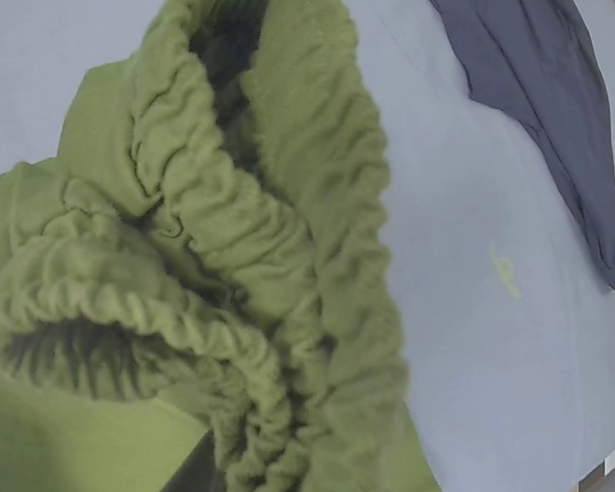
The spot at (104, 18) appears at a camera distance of twenty-four centimetres.
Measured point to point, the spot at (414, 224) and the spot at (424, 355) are ten centimetres apart.
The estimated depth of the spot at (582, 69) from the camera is thirty-nine centimetres.
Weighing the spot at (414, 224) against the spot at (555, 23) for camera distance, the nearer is the spot at (414, 224).
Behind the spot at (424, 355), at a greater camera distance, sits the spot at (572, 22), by thirteen centimetres.
